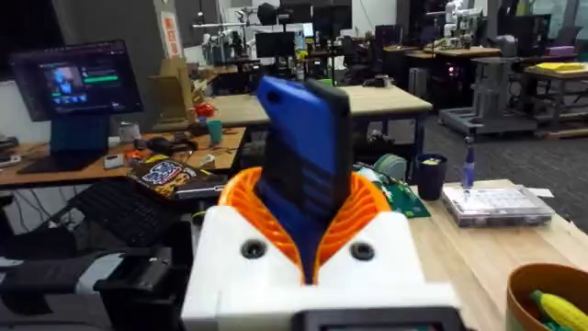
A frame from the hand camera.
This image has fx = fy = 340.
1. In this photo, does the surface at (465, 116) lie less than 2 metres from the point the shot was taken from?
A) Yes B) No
B
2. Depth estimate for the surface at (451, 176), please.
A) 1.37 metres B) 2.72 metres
B
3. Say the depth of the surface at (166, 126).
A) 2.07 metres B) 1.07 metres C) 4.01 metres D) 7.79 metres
A
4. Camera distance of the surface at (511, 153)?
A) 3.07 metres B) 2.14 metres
A
